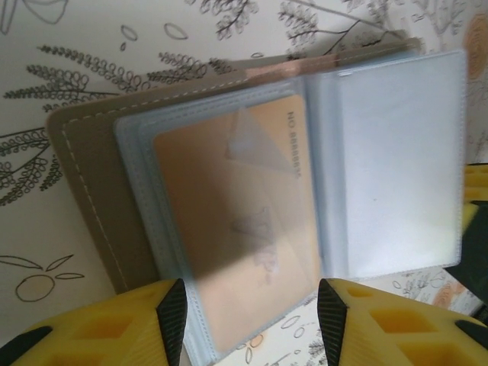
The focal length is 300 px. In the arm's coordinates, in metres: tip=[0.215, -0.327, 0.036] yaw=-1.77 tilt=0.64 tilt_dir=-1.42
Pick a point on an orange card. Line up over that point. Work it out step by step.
Orange card: pixel (229, 252)
Where the gripper would land: (231, 274)
Gap right in the picture ≈ 0.000 m
Gap up in the picture ≈ 0.009 m
Picture right, in the arm's axes = (cos(yaw), sin(yaw)) = (cos(-1.77), sin(-1.77)) = (-0.198, -0.980)
Picture up, in the arm's axes = (-sin(yaw), cos(yaw)) = (0.980, -0.198)
Move = gap right × picture right + gap up × picture up = 0.000 × (-0.198, -0.980) + 0.009 × (0.980, -0.198) = (0.009, -0.002) m
New position = tip + move = (0.215, -0.327) + (0.009, -0.002) = (0.224, -0.329) m
Distance to move = √(0.009² + (-0.002)²) = 0.009 m
Lined up before the move (within 0.02 m)? 0.009 < 0.02, so yes
